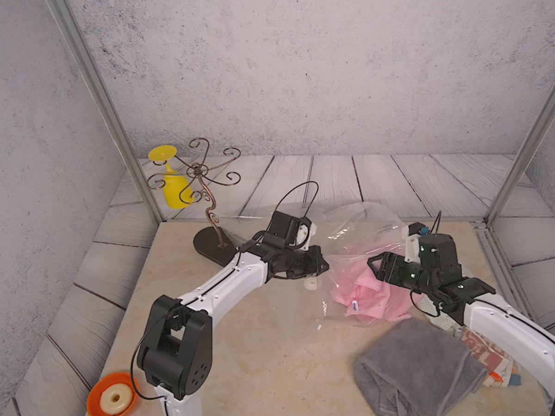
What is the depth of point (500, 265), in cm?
113.1
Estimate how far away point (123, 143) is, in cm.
101.1
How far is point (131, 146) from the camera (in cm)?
104.1
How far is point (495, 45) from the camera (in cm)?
84.6
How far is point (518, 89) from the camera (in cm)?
92.3
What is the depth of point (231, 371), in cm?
89.9
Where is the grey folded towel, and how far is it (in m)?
(415, 374), 0.834 m
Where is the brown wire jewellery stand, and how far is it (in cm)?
(198, 170), 92.0 cm
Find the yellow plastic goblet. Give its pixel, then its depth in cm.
(176, 187), 98.1 cm
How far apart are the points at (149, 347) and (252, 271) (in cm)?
20.1
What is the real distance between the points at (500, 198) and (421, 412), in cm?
76.9
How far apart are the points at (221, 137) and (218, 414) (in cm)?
75.0
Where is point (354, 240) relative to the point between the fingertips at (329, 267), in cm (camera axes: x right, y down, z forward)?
7.8, -7.0, 9.9
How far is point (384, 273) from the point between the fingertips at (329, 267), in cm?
16.5
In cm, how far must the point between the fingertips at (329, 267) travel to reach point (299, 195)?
23.3
